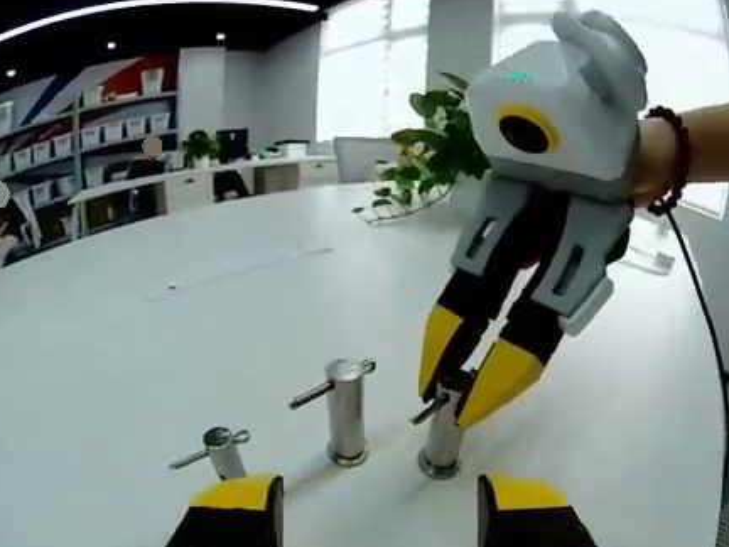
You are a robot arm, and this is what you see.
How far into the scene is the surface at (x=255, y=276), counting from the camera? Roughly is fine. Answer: 0.46 meters.
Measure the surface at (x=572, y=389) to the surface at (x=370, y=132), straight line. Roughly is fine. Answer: 3.81 meters.
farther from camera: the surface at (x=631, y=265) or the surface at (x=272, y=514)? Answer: The surface at (x=631, y=265).
